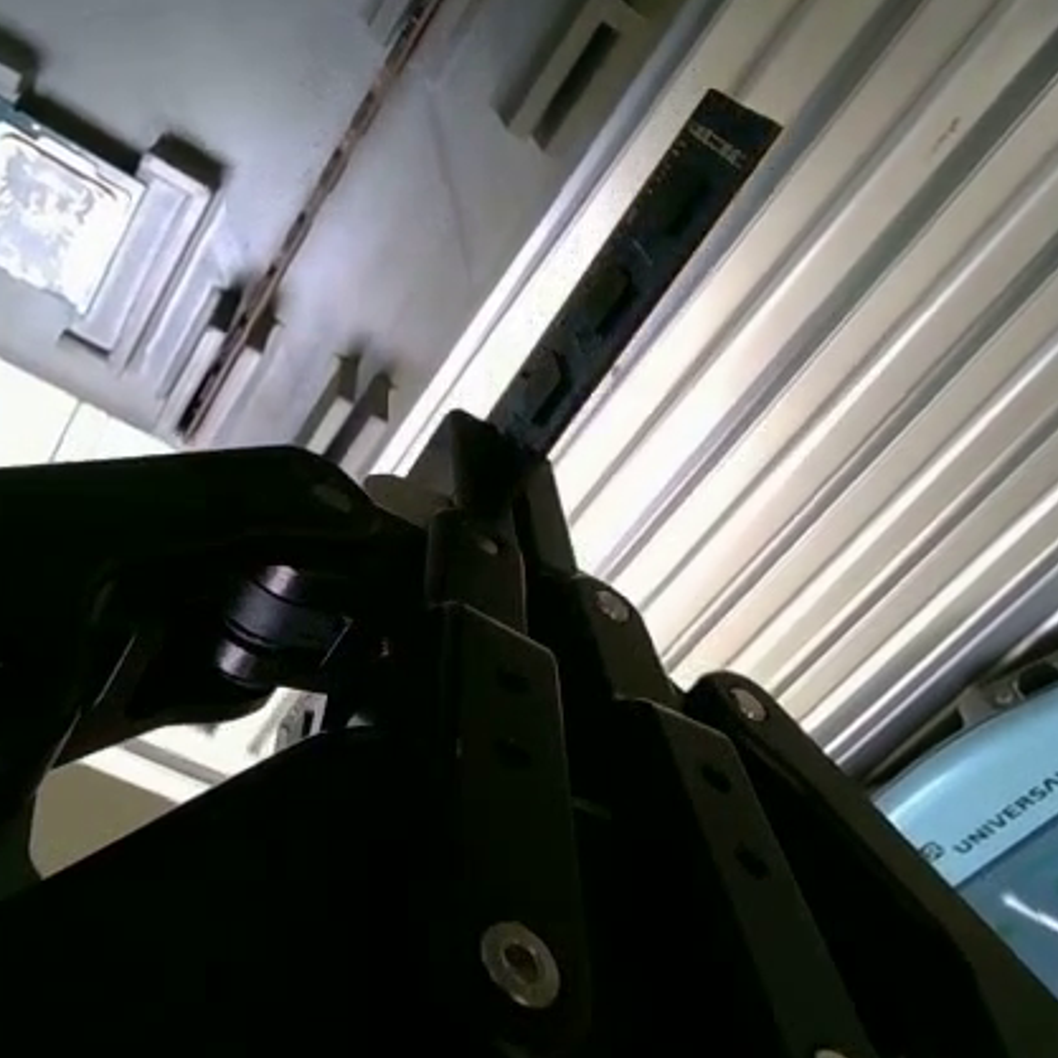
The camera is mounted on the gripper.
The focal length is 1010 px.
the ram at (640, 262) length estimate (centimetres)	5.5
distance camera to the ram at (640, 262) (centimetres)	13.5
